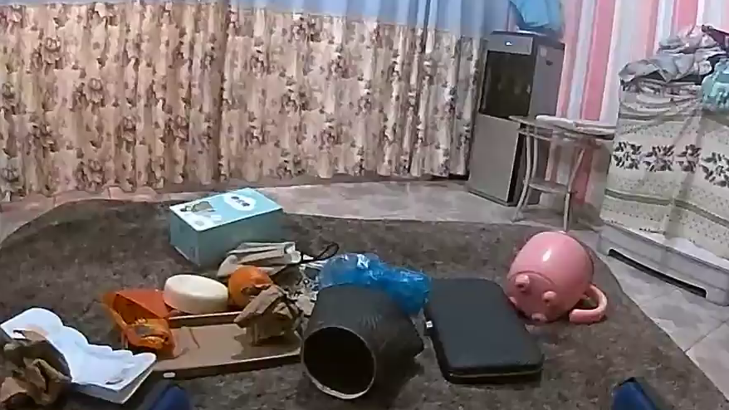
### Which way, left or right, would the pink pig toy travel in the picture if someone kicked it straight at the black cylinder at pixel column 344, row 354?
Left.

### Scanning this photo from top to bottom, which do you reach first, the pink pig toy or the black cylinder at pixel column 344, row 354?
The pink pig toy.

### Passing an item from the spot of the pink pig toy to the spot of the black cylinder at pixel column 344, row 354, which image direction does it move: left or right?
Left.

